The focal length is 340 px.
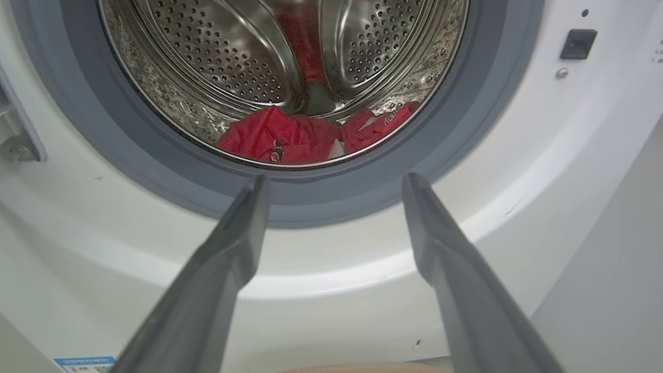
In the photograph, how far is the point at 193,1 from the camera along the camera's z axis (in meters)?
0.533

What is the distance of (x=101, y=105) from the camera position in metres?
0.236

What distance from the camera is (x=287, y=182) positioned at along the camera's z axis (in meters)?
0.354

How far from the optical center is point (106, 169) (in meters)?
0.267

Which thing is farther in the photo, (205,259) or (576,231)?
(576,231)

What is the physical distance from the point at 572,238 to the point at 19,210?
0.515 m

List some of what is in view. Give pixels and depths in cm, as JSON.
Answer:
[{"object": "perforated steel drum", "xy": [215, 44], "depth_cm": 58.3}]

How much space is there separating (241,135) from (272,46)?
0.639 ft

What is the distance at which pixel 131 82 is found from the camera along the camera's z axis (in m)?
0.302

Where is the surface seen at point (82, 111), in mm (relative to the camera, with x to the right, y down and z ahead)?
(-173, -52, 233)

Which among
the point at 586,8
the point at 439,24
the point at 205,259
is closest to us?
the point at 205,259

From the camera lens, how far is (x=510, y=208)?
32.0 cm

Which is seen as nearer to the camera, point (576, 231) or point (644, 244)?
point (576, 231)

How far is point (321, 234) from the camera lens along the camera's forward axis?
1.116ft

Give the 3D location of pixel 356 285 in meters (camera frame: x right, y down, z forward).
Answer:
(0.026, 0.105, 0.368)

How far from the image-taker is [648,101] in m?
0.253

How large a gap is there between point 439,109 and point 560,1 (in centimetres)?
12.3

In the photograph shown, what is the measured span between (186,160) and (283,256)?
133 millimetres
